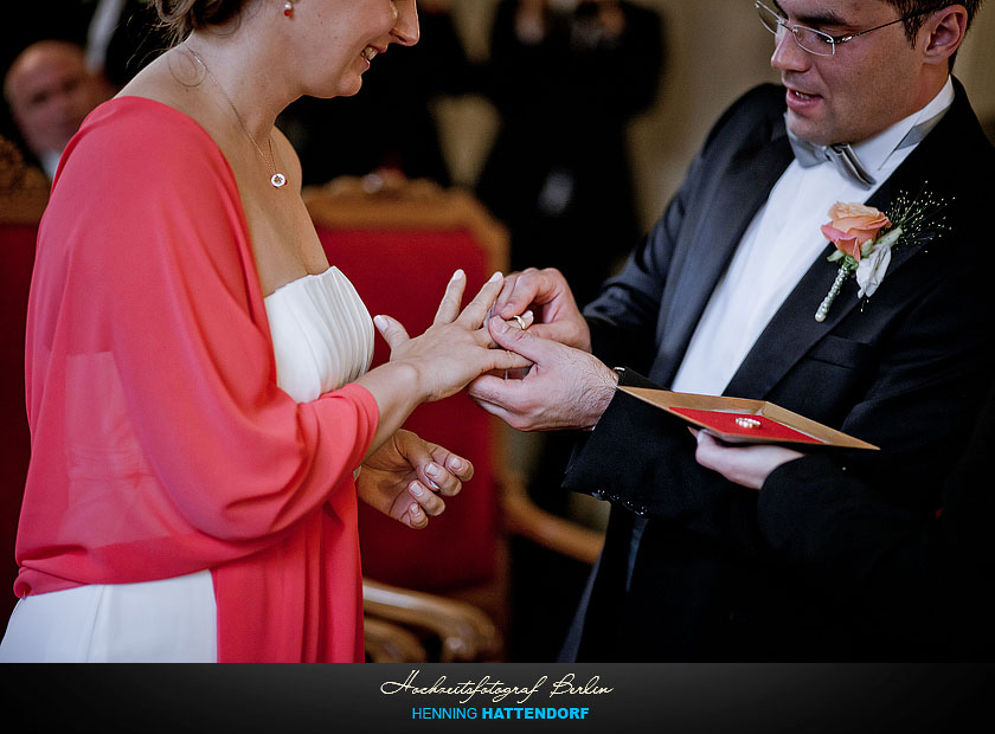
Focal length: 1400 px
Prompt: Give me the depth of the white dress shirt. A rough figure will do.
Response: 6 ft

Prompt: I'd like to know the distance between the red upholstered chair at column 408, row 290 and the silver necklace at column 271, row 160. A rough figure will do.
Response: 2 ft

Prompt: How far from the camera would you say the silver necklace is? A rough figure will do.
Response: 5 ft

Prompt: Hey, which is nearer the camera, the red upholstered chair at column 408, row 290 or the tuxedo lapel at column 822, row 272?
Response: the tuxedo lapel

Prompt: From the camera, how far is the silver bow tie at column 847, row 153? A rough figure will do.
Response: 6 ft

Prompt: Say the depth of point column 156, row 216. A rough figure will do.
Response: 4 ft

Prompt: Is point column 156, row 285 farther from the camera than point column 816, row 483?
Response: no

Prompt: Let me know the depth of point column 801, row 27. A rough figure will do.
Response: 5 ft

